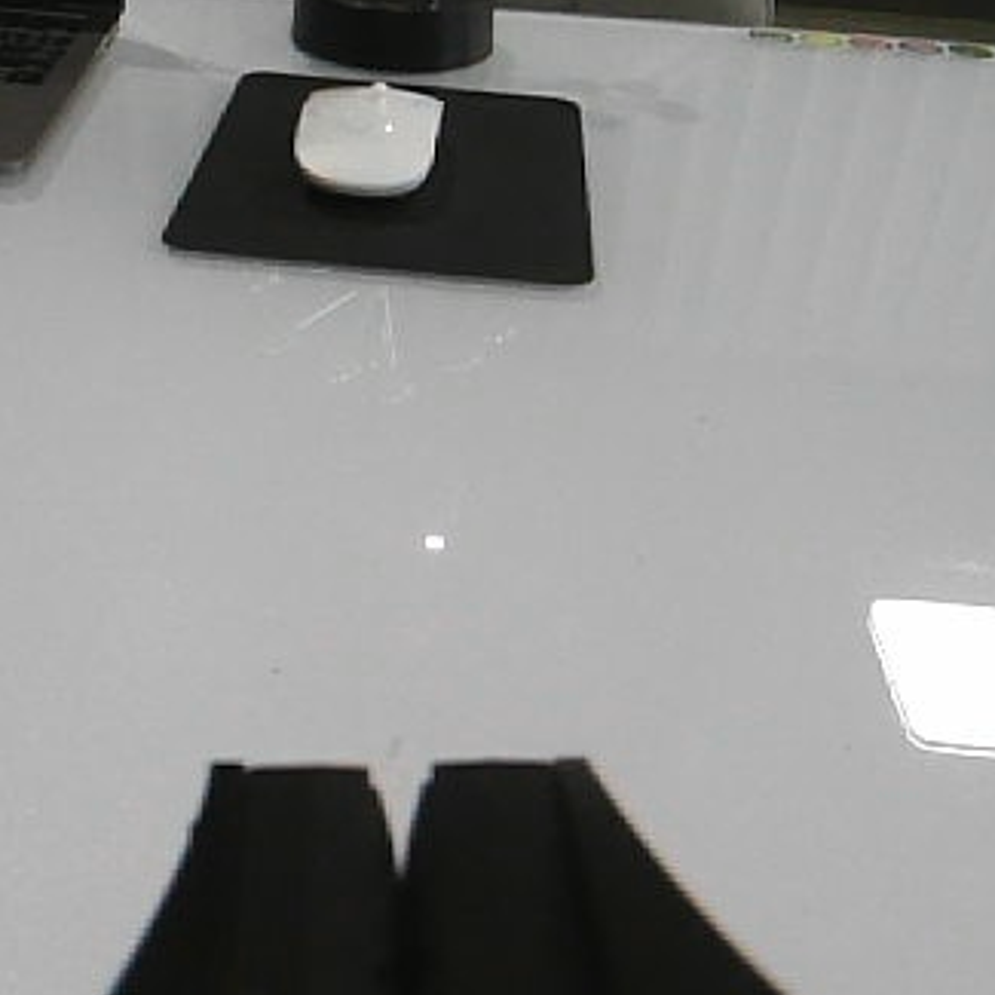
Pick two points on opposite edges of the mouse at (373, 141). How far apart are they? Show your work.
Actual span ≈ 5.6 cm
Edges: (299, 126), (431, 153)
Span in pixels = √((431 − 299)² + (153 − 126)²) = 135 px
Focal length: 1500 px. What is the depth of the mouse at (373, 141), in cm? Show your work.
Distance = focal length × actual span ÷ span in pixels = 1500 × 5.6 ÷ 135 = 62.2 cm
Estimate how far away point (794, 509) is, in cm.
44.2
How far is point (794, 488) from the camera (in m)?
0.451
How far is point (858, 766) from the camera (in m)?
0.353
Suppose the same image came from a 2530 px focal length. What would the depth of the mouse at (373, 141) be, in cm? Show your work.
Distance = focal length × actual span ÷ span in pixels = 2530 × 5.6 ÷ 135 = 104.9 cm
